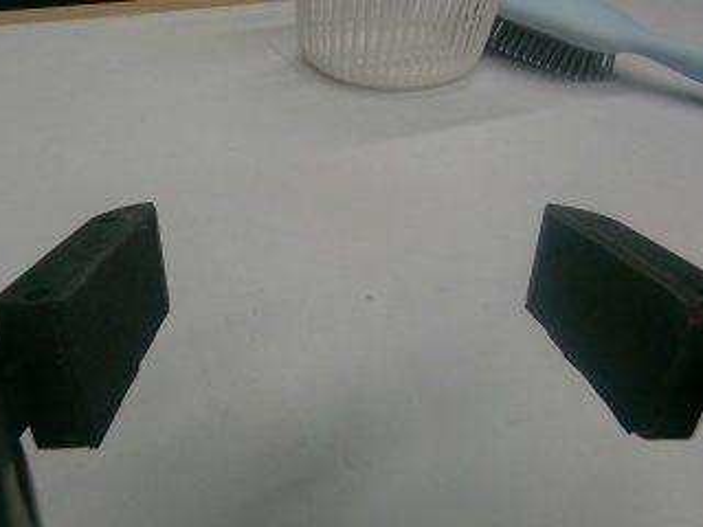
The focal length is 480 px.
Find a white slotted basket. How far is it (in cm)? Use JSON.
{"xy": [381, 42], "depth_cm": 27.3}
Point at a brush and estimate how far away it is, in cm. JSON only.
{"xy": [565, 36], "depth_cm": 31.2}
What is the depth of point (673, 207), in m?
0.23
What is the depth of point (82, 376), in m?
0.07
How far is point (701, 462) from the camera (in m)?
0.14
